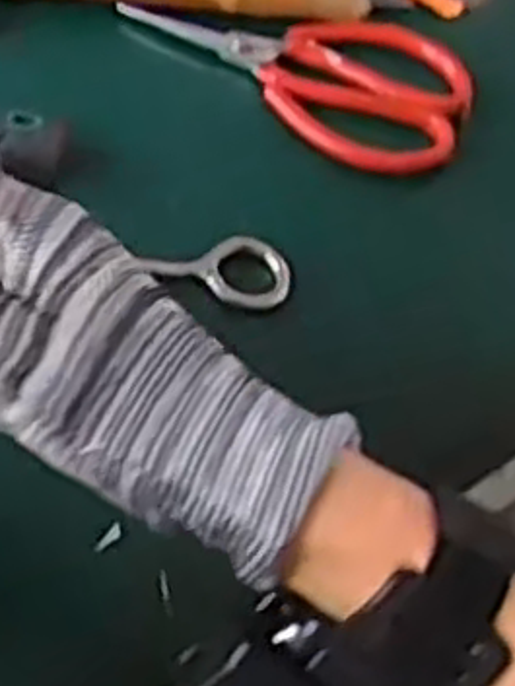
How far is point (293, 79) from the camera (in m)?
0.565
